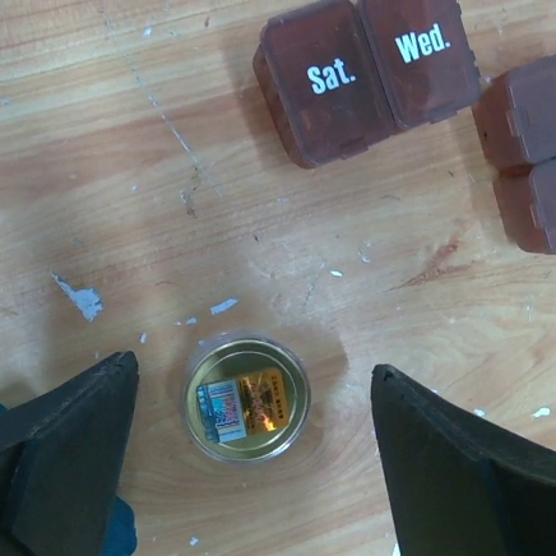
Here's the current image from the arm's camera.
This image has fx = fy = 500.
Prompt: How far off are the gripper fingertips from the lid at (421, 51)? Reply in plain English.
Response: approx 4.0 in

